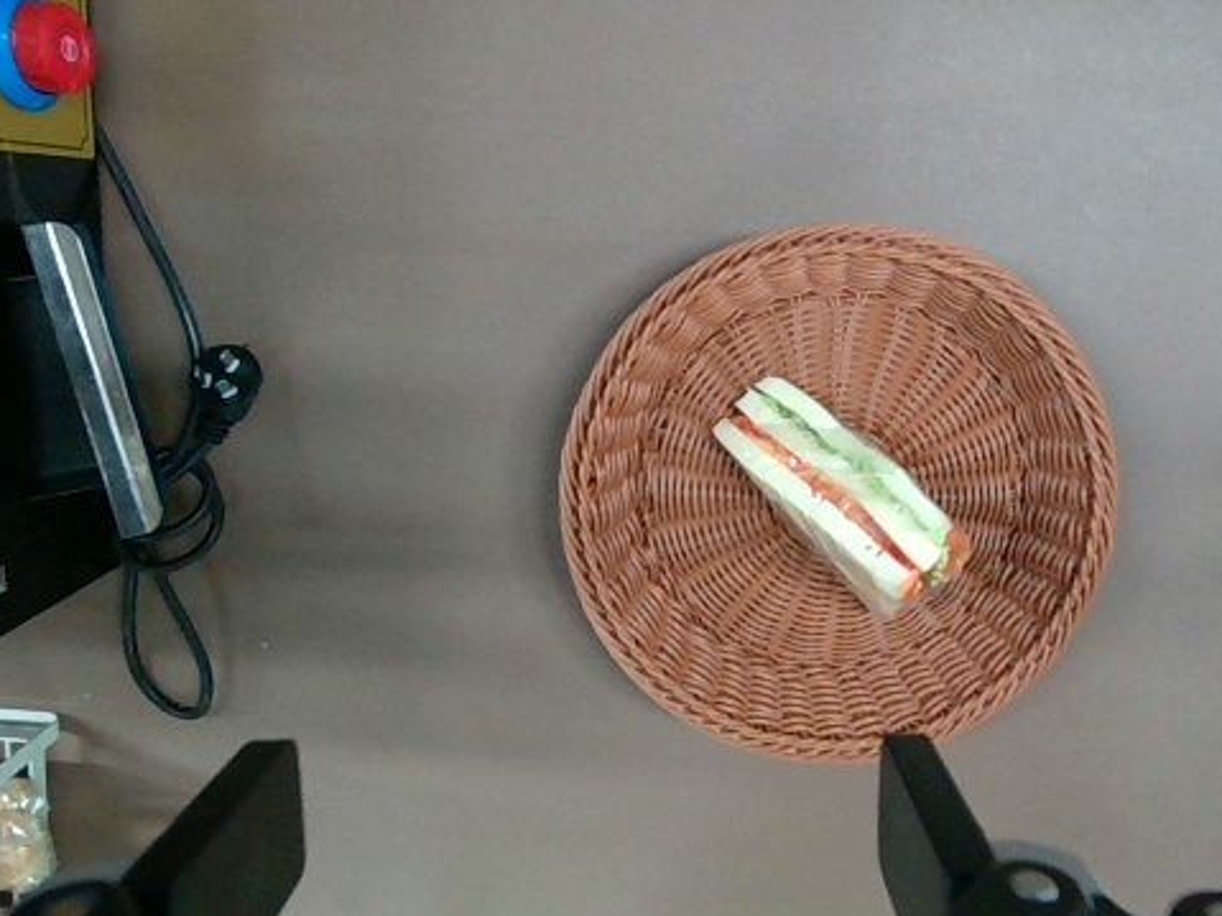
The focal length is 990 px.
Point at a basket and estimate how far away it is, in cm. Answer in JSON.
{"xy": [659, 590], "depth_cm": 56.7}
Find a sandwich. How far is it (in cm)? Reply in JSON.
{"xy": [830, 491], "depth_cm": 50.0}
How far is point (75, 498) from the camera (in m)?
0.52
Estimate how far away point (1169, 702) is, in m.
0.60
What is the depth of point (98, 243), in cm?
53.6
